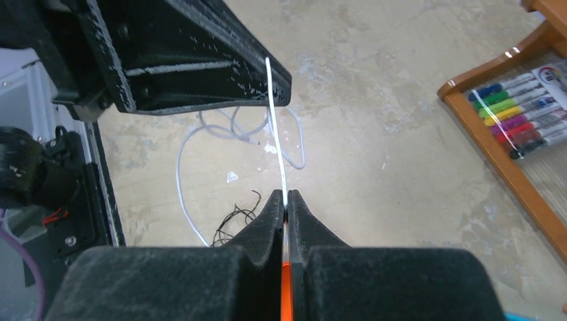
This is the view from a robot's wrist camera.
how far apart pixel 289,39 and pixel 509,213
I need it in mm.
Pixel 289,39 and pixel 509,213 are 407 mm apart.
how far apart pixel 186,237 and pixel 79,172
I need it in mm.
Pixel 186,237 and pixel 79,172 are 212 mm apart.
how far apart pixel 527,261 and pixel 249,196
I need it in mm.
Pixel 527,261 and pixel 249,196 are 350 mm apart.
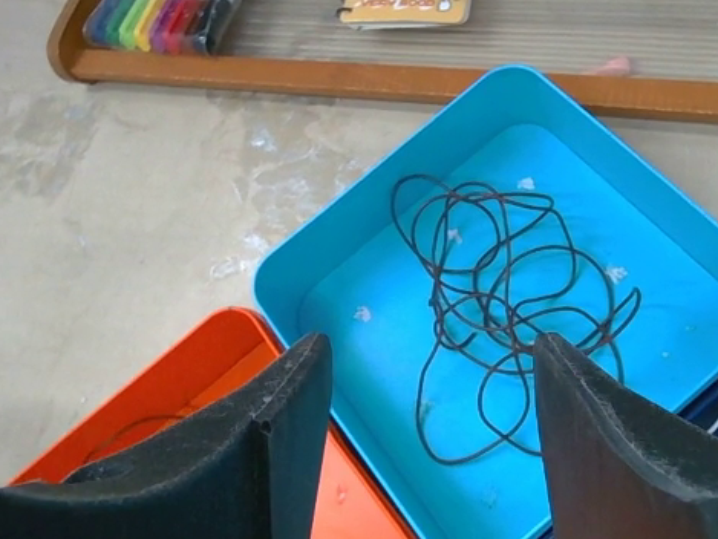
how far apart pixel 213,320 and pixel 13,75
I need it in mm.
Pixel 213,320 and pixel 13,75 are 342 mm apart.
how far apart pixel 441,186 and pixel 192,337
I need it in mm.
Pixel 441,186 and pixel 192,337 are 149 mm apart.
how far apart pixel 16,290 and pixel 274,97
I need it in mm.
Pixel 16,290 and pixel 274,97 are 215 mm apart.
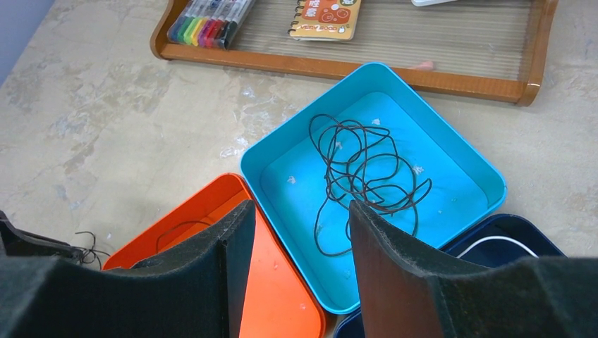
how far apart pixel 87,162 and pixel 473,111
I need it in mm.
Pixel 87,162 and pixel 473,111 are 527 mm apart.
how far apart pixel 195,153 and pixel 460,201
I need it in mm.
Pixel 195,153 and pixel 460,201 are 321 mm apart.
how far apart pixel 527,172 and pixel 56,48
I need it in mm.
Pixel 527,172 and pixel 56,48 are 777 mm apart.
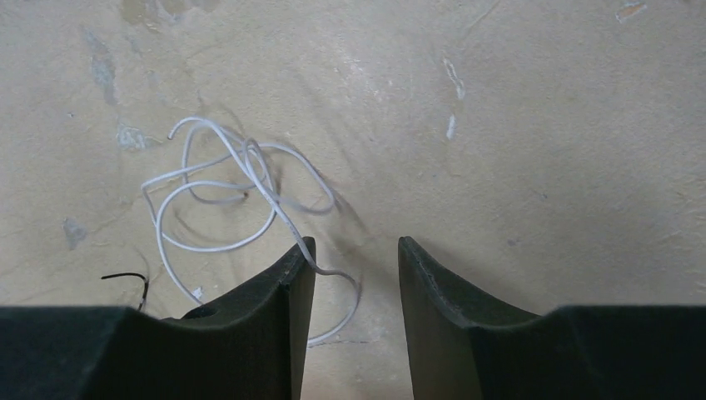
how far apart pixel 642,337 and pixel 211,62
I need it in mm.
Pixel 642,337 and pixel 211,62 are 186 mm apart.
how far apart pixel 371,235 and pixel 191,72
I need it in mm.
Pixel 371,235 and pixel 191,72 are 117 mm apart.
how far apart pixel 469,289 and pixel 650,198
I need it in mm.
Pixel 469,289 and pixel 650,198 are 96 mm apart.
